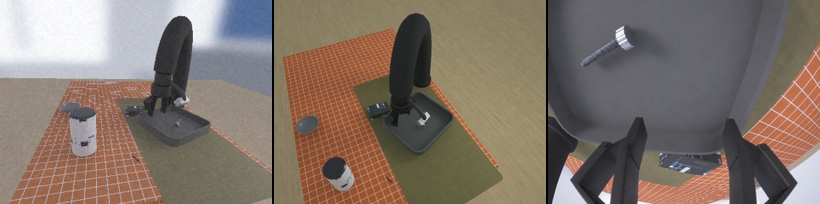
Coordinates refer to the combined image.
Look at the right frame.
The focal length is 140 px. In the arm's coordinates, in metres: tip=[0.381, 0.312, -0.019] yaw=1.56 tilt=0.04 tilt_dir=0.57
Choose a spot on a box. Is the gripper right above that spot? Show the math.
Box: pixel (691, 162)
Where the gripper would land: (684, 98)
Gap right in the image: about 0.010 m
Gap up in the image: about -0.100 m
Image right, in the arm's axes = (cos(yaw), sin(yaw)) = (cos(1.56), sin(1.56)) = (0.011, 1.000)
Image up, in the arm's axes = (-sin(yaw), cos(yaw)) = (-1.000, 0.011)
Move = gap right * image right + gap up * image up = 0.010 * (0.011, 1.000) + (-0.100) * (-1.000, 0.011) = (0.100, 0.009) m
Target = tip + move = (0.381, 0.312) + (0.100, 0.009) = (0.481, 0.321) m
Distance to move = sqrt(0.100^2 + 0.009^2) = 0.100 m
Lined up (within 0.02 m)? 0.100 >= 0.02, so no
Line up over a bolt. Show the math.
Bolt: pixel (623, 39)
Where the gripper would land: (684, 98)
Gap right in the image: about -0.044 m
Gap up in the image: about 0.068 m
Image right, in the arm's axes = (cos(yaw), sin(yaw)) = (cos(1.56), sin(1.56)) = (0.011, 1.000)
Image up, in the arm's axes = (-sin(yaw), cos(yaw)) = (-1.000, 0.011)
Move = gap right * image right + gap up * image up = -0.044 * (0.011, 1.000) + 0.068 * (-1.000, 0.011) = (-0.068, -0.043) m
Target = tip + move = (0.381, 0.312) + (-0.068, -0.043) = (0.313, 0.269) m
Distance to move = sqrt((-0.068)^2 + (-0.043)^2) = 0.080 m
Lined up to begin with (within 0.02 m)? 0.080 >= 0.02, so no
